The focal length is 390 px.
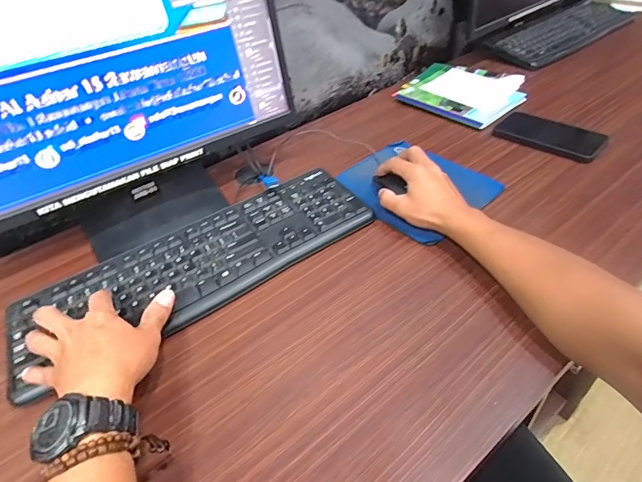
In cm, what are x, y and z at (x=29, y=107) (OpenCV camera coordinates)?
(-32.0, -14.7, 45.9)

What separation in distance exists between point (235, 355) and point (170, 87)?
1.141 ft

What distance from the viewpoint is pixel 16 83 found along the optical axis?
1.460ft

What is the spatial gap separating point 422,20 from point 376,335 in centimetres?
75.5

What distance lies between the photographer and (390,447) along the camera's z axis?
32.9 cm

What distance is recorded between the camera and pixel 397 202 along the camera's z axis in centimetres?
50.1

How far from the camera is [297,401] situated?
37.1 centimetres

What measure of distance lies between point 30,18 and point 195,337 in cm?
36.7

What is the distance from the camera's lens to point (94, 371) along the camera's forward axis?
1.070ft

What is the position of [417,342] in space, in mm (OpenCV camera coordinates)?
(100, 104, 399)

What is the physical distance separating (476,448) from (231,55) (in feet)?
1.765

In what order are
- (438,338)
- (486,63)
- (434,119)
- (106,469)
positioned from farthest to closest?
(486,63) > (434,119) > (438,338) > (106,469)

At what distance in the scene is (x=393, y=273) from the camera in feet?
1.534

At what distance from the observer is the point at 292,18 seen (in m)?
0.693

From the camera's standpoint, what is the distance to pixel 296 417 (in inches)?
14.16

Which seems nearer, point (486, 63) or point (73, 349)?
point (73, 349)

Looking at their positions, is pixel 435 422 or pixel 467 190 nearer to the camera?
pixel 435 422

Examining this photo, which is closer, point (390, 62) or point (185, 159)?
point (185, 159)

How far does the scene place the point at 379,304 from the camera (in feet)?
1.434

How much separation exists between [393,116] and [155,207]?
0.496 meters

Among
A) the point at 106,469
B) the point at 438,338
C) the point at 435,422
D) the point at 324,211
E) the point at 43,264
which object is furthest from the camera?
the point at 43,264

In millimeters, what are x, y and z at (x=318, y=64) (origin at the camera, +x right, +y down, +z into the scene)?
(-2, -347, 779)

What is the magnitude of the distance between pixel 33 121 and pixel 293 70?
0.445m
